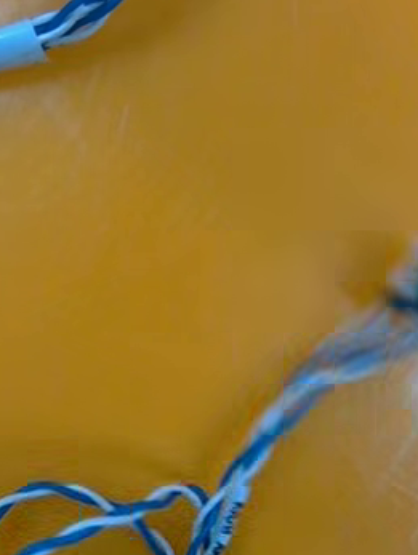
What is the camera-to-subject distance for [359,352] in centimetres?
10.2

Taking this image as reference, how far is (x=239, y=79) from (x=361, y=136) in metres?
0.021

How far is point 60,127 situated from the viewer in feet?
0.319

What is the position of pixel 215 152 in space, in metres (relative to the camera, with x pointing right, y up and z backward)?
(0.001, 0.019, -0.100)

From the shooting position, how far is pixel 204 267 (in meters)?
0.099

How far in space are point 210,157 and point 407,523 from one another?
6.8cm

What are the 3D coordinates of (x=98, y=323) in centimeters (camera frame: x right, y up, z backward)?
(-1.7, -0.7, -9.7)

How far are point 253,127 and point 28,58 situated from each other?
35mm

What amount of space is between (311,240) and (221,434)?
34 millimetres

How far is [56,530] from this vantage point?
0.096 metres

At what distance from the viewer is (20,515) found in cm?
9.5

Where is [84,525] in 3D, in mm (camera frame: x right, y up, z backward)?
(-20, -39, -96)

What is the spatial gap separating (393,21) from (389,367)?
55 millimetres

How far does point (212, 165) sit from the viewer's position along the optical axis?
10.0cm

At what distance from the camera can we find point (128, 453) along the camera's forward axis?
0.097 metres

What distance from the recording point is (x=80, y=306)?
97 millimetres

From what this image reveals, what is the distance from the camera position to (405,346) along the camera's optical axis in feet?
0.338
